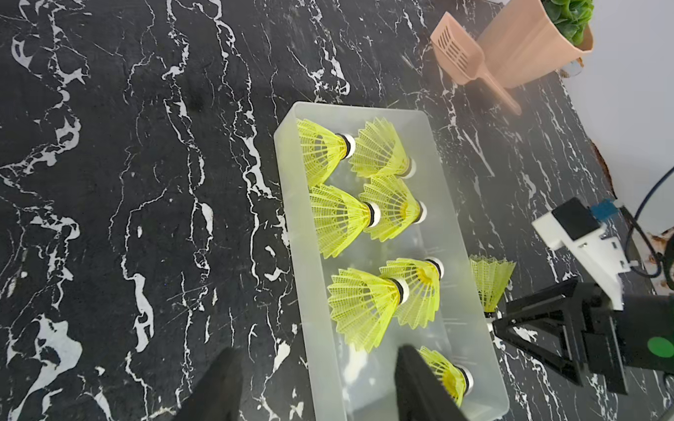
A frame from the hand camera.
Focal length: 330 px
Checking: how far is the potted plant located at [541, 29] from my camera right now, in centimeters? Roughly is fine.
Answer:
47 cm
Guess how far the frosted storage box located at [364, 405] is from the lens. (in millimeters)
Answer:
322 mm
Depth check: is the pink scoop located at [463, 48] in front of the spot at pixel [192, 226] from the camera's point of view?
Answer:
no
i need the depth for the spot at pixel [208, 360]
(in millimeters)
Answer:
268 mm
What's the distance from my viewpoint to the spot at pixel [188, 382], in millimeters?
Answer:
258 mm
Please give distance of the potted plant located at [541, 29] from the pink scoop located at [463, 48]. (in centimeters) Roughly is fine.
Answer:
11 cm
